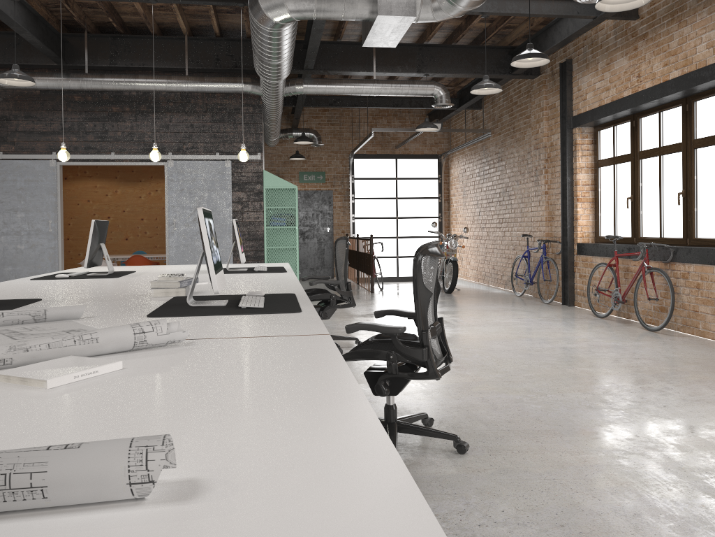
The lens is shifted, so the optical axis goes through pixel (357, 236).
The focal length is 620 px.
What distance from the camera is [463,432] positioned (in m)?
3.47

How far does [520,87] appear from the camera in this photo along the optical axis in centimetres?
1073

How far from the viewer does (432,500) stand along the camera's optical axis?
2.61m

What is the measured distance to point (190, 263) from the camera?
9.41 meters

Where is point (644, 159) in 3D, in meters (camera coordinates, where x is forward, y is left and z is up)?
(7.68, -3.56, 0.96)

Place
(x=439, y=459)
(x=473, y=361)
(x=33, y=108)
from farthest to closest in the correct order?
(x=33, y=108)
(x=473, y=361)
(x=439, y=459)

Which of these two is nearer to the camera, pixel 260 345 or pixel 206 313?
pixel 260 345

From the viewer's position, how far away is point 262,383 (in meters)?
1.51

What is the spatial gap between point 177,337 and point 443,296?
29.4 ft

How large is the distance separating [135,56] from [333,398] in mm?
8869

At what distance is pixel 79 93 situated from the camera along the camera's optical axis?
9.19m

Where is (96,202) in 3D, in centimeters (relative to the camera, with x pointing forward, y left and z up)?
(1404, 592, 79)

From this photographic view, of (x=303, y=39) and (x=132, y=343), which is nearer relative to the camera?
(x=132, y=343)

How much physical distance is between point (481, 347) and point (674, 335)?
2.19m

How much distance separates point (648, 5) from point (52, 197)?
8.36 meters

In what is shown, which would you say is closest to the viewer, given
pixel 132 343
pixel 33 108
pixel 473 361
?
pixel 132 343

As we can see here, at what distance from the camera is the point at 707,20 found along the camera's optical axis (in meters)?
6.15

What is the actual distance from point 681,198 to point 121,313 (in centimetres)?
635

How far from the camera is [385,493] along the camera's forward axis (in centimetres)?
87

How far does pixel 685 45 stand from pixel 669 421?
4.51 metres

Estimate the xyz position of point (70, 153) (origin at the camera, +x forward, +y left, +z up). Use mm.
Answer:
(9175, 4252, 1239)

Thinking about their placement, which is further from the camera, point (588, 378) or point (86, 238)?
point (86, 238)

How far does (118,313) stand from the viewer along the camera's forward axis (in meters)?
2.86
